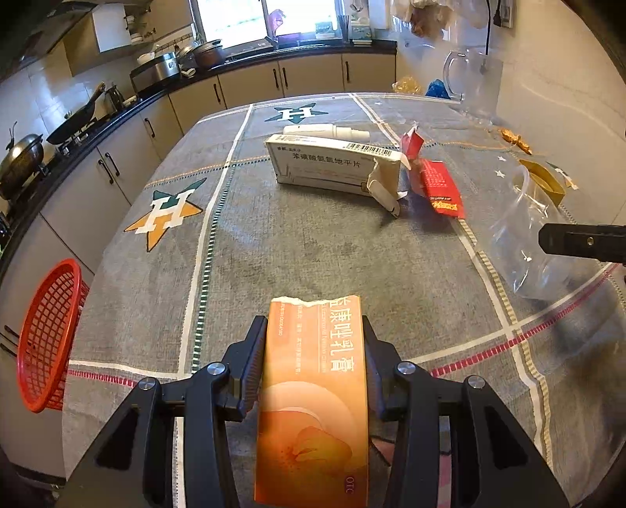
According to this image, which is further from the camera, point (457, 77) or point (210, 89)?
point (210, 89)

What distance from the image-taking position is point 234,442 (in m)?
0.09

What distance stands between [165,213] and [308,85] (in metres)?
1.36

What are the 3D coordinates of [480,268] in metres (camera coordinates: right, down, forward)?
(0.123, 0.006, 0.143)

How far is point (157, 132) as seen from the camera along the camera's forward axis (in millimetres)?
1009

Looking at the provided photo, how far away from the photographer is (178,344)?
0.421 feet

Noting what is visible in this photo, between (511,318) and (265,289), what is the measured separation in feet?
0.55

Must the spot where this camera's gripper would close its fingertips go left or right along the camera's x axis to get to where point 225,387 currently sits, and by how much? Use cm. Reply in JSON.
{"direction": "left", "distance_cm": 3.0}

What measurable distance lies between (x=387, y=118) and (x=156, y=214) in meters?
0.34

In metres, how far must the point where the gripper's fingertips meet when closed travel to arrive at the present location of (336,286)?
0.03

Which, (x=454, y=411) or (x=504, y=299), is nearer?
(x=454, y=411)

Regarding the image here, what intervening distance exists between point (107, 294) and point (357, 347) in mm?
208

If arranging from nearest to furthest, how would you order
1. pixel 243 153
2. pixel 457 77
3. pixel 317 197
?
pixel 317 197 → pixel 243 153 → pixel 457 77

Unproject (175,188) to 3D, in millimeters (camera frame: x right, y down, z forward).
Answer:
(-162, -85, 244)

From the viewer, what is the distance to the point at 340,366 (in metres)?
0.09

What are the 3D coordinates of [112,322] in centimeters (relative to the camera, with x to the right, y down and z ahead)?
(-15.7, 5.0, 13.7)

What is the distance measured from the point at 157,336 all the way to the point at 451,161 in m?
0.33

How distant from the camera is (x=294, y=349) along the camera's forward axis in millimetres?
99

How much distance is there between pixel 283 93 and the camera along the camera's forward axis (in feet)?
3.87

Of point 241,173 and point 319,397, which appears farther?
point 241,173

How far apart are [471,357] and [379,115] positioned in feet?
1.18

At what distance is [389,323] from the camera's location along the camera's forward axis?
0.13 meters

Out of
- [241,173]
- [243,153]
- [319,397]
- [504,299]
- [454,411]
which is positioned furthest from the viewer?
[243,153]

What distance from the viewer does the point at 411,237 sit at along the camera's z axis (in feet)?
0.55

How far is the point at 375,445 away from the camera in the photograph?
0.09 meters

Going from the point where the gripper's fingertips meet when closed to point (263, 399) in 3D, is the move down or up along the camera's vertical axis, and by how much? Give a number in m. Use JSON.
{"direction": "down", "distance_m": 0.025}

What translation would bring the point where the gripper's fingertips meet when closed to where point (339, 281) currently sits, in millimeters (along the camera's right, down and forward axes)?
(18, -21, 19)
